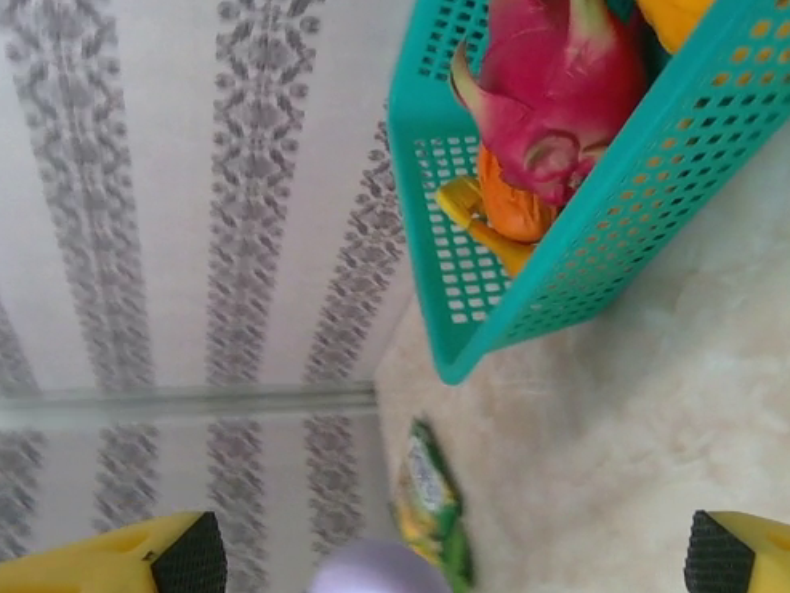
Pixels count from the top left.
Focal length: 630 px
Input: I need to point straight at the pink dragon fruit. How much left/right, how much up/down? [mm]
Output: 54 right and 38 up
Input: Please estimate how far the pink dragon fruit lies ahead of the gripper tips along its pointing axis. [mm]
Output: 264
